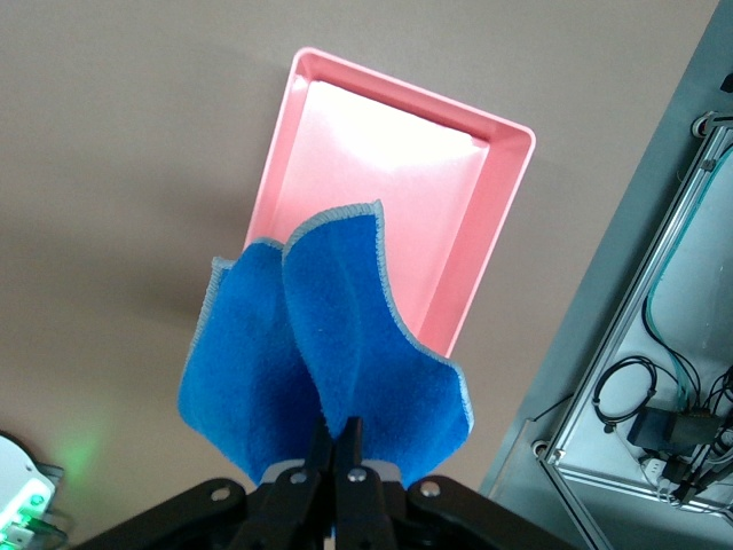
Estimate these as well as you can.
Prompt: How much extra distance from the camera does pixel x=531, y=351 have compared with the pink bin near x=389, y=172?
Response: 8 cm.

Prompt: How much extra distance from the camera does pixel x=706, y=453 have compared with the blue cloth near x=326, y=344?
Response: 130 cm.

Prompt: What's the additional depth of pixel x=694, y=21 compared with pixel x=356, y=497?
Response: Approximately 40 cm.

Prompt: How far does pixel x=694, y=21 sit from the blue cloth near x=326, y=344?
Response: It comes to 61 cm.

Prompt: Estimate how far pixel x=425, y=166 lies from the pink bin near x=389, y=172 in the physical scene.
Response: roughly 4 cm

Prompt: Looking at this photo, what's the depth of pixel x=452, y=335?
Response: Close to 49 cm.

